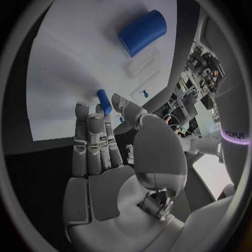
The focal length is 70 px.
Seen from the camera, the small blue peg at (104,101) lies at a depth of twelve centimetres.
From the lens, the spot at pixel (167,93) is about forty-two centimetres away.
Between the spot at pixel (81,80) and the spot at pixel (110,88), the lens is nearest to the spot at pixel (81,80).
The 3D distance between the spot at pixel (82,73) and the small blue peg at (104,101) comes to five centimetres.
